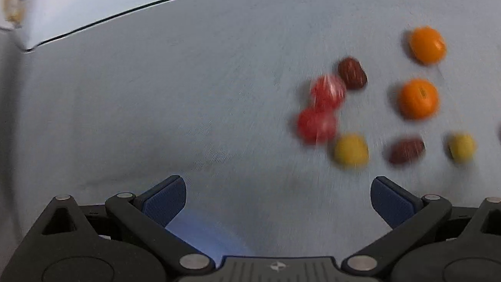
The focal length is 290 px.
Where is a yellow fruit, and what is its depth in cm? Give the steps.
Pixel: (351, 151)
Endpoints: (334, 150), (368, 150)
Apparent size = 368 - 334 = 34 px
True size ~ 2.7 cm
Depth = focal length * true size / apparent size = 290 * 2.7 / 34 = 23.0 cm
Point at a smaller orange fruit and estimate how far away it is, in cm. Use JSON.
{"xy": [427, 46], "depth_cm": 24.1}
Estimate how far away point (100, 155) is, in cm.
22.6
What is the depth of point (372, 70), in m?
0.26
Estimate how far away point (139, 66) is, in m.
0.26
